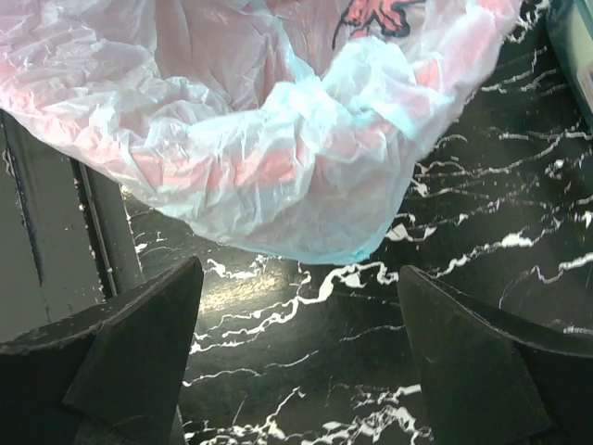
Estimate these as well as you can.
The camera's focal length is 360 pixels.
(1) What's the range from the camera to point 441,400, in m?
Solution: 0.10 metres
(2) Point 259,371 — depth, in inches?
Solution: 14 inches
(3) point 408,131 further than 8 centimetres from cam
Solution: yes
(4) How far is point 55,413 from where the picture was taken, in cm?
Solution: 6 centimetres
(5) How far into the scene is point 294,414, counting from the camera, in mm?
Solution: 343 millimetres
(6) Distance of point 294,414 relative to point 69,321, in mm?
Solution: 302 millimetres
